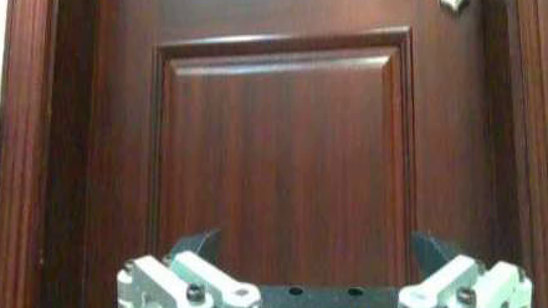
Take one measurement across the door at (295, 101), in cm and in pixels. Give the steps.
Physical size ≈ 66.7 cm
Edge pixels: (92, 101), (485, 101)
Size in the image = 485 - 92 = 393 px
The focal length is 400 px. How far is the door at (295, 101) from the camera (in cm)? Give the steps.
Depth = focal length * physical size / size in the image = 400 * 66.7 / 393 = 67.9 cm
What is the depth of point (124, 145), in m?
0.707
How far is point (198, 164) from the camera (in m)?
0.688
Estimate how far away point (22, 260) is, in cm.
59.5
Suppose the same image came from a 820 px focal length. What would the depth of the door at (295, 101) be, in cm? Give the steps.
Depth = focal length * physical size / size in the image = 820 * 66.7 / 393 = 139.2 cm
